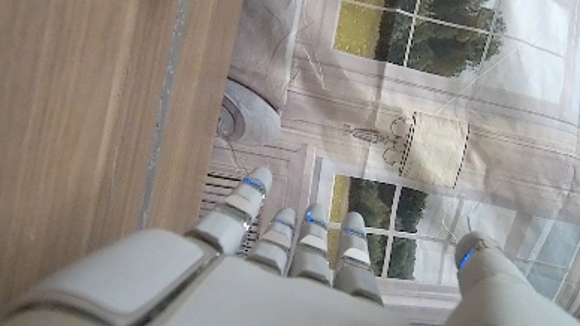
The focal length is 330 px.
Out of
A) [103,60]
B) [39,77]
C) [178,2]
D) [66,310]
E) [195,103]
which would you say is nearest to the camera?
[66,310]

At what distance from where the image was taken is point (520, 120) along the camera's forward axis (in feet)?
1.76

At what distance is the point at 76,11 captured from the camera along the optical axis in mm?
160

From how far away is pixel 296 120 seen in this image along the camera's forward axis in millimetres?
572

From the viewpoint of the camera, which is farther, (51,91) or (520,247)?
(520,247)

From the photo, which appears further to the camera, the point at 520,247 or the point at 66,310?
the point at 520,247

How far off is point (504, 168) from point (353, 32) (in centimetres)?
34.3

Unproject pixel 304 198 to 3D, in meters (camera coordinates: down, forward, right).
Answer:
(0.057, 0.570, 0.027)

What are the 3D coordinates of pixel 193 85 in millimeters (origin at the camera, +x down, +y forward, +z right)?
(-70, 362, -95)

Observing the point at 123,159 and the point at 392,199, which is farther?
the point at 392,199

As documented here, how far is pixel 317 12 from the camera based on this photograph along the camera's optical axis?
0.55 metres

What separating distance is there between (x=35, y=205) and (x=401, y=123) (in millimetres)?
506

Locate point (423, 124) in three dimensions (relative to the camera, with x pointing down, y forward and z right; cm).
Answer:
(-5.9, 55.5, 23.1)

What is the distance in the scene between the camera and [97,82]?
0.19 meters

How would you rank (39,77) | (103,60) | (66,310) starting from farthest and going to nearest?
(103,60), (39,77), (66,310)

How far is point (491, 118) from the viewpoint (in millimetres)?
545

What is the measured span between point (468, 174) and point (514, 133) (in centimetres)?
9.7

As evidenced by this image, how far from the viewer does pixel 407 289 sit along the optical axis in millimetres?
591

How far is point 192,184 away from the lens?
43.6cm

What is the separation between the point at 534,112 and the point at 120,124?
0.61 m

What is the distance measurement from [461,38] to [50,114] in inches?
22.17

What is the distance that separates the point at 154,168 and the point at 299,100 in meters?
0.33

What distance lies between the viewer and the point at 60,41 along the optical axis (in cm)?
15.4
